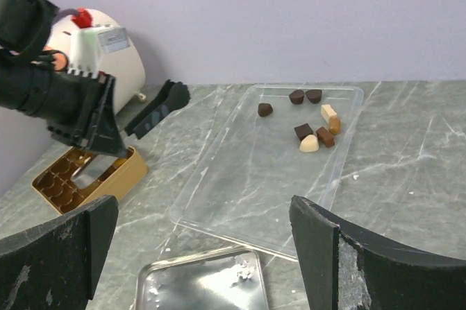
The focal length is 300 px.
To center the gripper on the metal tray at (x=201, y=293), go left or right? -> left
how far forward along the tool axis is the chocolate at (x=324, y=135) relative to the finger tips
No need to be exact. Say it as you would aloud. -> two hundred ninety-one millimetres
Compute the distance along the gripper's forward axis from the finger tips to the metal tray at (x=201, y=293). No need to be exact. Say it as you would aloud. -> fifty-one millimetres
